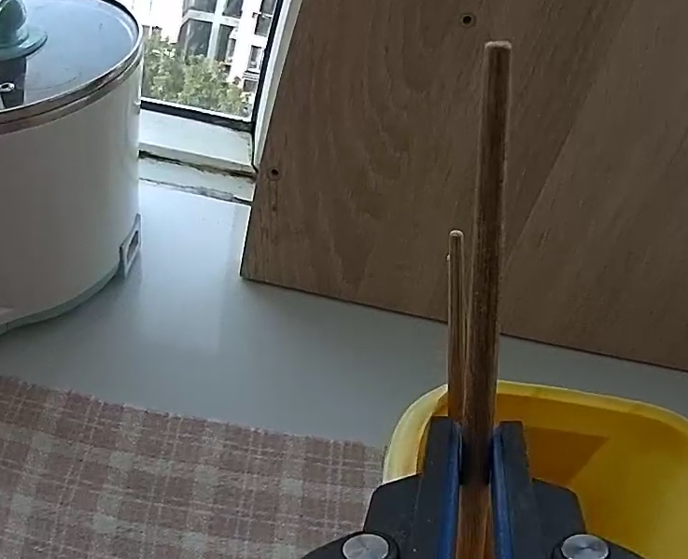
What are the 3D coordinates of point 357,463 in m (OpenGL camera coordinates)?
(0.005, -0.103, -0.315)

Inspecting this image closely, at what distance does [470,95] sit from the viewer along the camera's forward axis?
310mm

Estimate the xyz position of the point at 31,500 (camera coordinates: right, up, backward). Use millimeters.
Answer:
(-170, -110, -253)

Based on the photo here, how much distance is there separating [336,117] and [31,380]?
237 mm

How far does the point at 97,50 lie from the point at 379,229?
206 millimetres

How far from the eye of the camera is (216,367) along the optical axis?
34.3cm

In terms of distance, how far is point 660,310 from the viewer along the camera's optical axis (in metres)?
0.395

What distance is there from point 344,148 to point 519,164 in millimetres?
107

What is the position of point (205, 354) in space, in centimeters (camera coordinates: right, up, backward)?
(-8.7, -4.5, -34.8)

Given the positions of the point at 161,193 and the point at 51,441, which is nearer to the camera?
the point at 51,441

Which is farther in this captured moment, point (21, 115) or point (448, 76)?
point (448, 76)

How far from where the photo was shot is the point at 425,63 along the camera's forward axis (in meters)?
0.302

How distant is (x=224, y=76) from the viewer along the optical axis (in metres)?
0.449

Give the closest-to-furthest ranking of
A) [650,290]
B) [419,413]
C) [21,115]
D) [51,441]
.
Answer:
1. [419,413]
2. [21,115]
3. [51,441]
4. [650,290]

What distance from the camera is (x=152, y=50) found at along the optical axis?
0.436m

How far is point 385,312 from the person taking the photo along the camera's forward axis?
0.407 metres

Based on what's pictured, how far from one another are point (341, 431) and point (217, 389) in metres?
0.078

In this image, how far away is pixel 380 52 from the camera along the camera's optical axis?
30.0cm

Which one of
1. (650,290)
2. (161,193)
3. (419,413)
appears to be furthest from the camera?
(161,193)

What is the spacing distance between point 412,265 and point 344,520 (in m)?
0.173

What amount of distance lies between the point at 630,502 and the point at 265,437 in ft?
0.645

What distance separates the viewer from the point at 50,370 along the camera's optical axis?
310mm

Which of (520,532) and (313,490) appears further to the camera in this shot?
(313,490)
